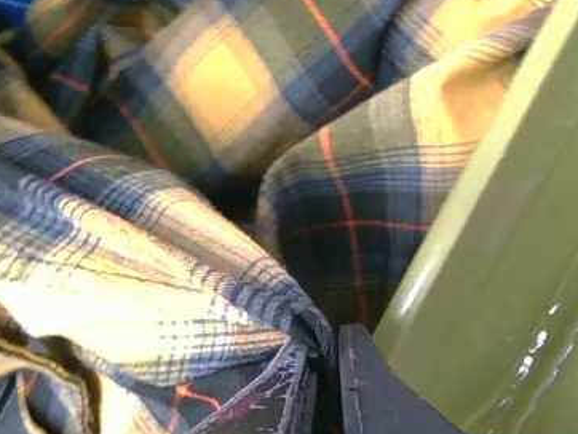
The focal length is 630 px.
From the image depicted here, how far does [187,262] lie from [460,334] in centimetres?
8.6

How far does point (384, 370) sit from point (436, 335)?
0.073 m

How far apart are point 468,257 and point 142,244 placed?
0.097m

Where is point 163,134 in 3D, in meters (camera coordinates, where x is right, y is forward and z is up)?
(-0.068, 0.355, 0.045)

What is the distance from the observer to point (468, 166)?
0.523 feet

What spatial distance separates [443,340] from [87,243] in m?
0.115

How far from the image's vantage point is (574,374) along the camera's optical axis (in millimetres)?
257

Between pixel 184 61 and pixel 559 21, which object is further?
pixel 184 61

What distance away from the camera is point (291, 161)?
11.32 inches

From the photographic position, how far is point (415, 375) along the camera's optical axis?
0.175 m

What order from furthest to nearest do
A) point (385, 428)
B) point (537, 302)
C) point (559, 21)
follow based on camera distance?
point (537, 302), point (559, 21), point (385, 428)

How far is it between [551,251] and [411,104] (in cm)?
8.1

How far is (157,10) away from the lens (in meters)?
0.370

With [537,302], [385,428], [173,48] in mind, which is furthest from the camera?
[173,48]

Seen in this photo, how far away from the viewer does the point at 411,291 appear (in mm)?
157

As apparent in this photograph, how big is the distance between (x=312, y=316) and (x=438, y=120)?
136 mm

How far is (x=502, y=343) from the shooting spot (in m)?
0.229

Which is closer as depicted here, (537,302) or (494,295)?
(494,295)

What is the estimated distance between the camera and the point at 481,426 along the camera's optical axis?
25.6cm

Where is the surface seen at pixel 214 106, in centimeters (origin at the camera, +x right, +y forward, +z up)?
(-3.8, 33.4, 5.7)

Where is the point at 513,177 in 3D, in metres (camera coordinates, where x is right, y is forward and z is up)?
(0.062, 0.167, 0.011)

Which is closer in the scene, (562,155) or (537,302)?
(562,155)

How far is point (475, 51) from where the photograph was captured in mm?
249
